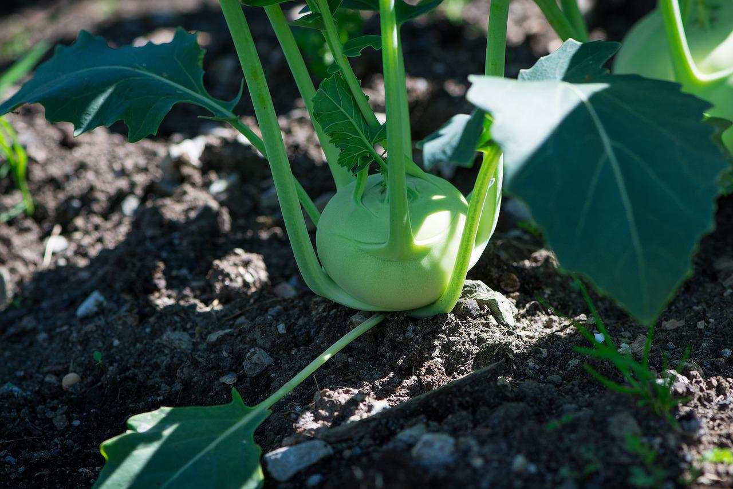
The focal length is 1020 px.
Question: is the small young leaf @ (607, 169) nearer to camera compared to the kohlrabi bulb @ (370, 234)
(yes/no)
Answer: yes

Question: Need depth of the green leaf @ (346, 124) from the camera. [inches] No need to be exact.
Answer: approximately 20 inches

Question: Which has more distance from the camera: the pebble @ (295, 458) or the green stem @ (306, 89)?
Answer: the green stem

Question: Which has the larger distance to the camera, the point at (442, 309) or the point at (488, 414)?
Answer: the point at (442, 309)

Question: What's the distance between the kohlrabi bulb @ (370, 234) and the green stem @ (306, 89)? [inches] No need to be exact.
Answer: approximately 4 inches

Question: Measure how far the small young leaf @ (607, 169) and the pebble @ (295, 458) are from each other. [inches] No need to be exact.
Answer: approximately 7 inches

Question: I'd like the distance from the camera to the point at (269, 225). [inches] No need to be exact.
Answer: approximately 27 inches

